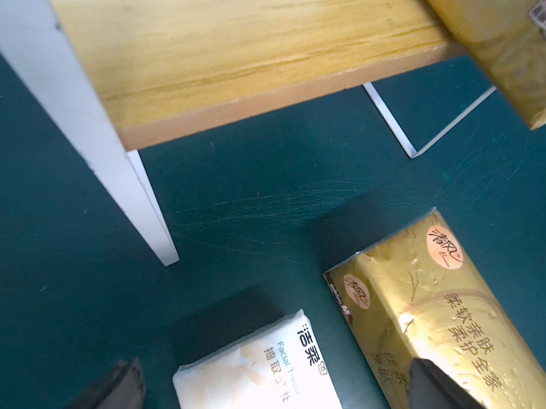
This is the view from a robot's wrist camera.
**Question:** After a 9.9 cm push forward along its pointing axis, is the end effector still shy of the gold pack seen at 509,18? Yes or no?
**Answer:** no

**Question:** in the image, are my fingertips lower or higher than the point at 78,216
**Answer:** The fingertips are lower in the image.

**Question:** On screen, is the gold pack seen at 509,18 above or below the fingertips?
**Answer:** In the frame, the gold pack seen at 509,18 is above the fingertips.

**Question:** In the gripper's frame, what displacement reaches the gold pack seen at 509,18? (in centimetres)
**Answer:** The gripper should go 9.1 cm to the right, 9.6 cm up and 6.4 cm forward.

